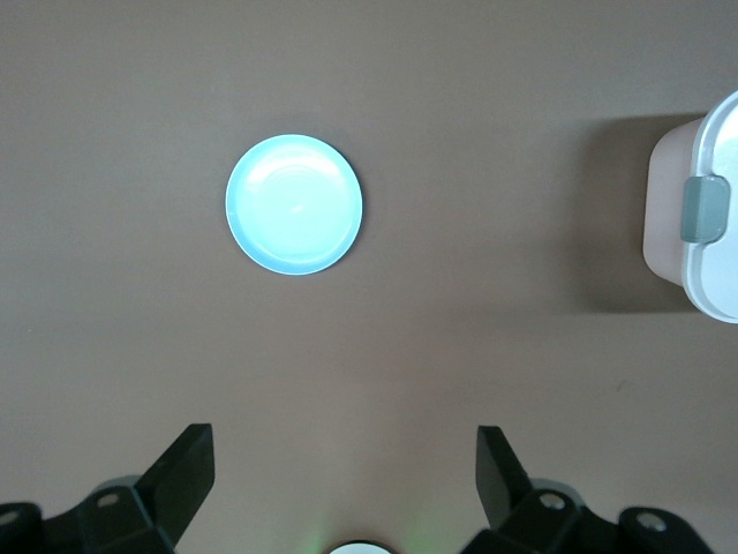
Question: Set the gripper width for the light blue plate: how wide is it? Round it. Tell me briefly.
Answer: Probably around 0.19 m.

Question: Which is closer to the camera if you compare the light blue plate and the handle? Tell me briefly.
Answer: The handle is nearer.

